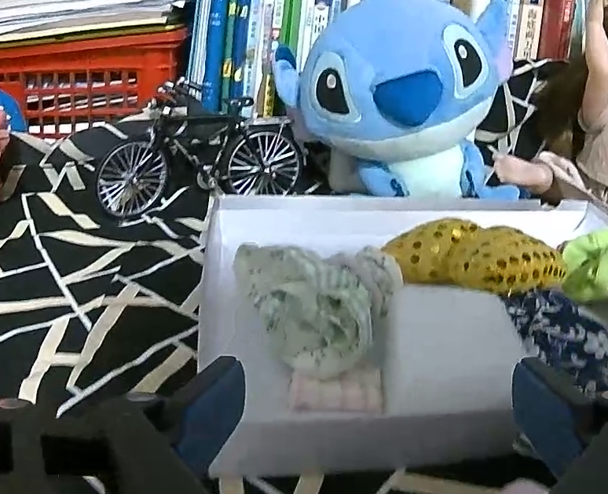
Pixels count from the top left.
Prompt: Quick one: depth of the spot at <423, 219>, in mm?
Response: Depth: 421 millimetres.

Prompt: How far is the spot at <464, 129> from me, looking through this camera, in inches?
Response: Around 16.0 inches.

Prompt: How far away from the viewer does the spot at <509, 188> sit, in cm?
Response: The depth is 44.5 centimetres.

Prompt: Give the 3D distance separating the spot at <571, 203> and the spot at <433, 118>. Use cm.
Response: Estimated: 14.5 centimetres.

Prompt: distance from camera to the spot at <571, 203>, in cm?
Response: Roughly 43.3 centimetres from the viewpoint.

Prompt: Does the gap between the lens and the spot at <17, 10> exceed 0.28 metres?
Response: yes

